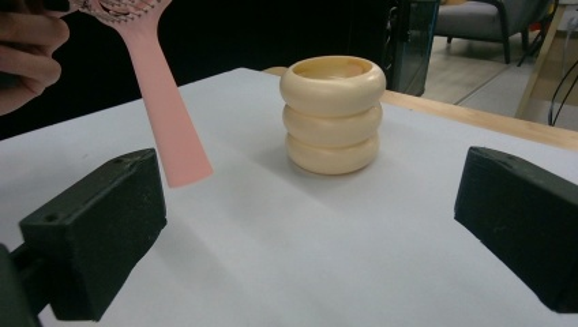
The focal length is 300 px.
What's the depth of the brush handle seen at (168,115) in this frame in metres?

0.192

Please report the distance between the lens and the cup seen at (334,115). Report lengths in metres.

0.267

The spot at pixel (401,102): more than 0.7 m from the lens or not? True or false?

false

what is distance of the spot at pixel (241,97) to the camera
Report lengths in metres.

0.514

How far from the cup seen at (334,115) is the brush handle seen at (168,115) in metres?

0.142

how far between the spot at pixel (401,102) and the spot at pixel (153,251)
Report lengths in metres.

0.429

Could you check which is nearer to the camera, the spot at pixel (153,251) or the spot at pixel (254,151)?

spot at pixel (153,251)

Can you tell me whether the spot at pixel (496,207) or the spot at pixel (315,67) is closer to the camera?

spot at pixel (496,207)

